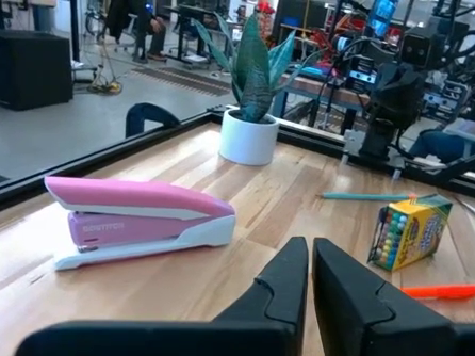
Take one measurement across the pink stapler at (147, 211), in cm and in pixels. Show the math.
Physical span ≈ 14.5 cm
Edge pixels: (68, 221), (224, 202)
Apparent span = √((224 - 68)² + (221 - 202)²) = 157 px
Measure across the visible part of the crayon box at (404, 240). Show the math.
Physical span ≈ 8.8 cm
Edge pixels: (396, 269), (418, 198)
Apparent span = √((418 - 396)² + (269 - 198)²) = 74 px
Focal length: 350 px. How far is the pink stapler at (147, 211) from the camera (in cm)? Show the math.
Distance = focal length · physical span / apparent span = 350 · 14.5 / 157 = 32.3 cm
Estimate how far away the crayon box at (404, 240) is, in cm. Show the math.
Distance = focal length · physical span / apparent span = 350 · 8.8 / 74 = 41.6 cm
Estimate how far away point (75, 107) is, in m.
3.548
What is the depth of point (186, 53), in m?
5.785
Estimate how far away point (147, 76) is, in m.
5.265
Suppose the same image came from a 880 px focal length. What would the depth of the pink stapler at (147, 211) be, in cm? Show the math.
Distance = focal length · physical span / apparent span = 880 · 14.5 / 157 = 81.3 cm
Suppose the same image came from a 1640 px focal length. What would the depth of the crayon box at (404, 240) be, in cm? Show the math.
Distance = focal length · physical span / apparent span = 1640 · 8.8 / 74 = 195.0 cm
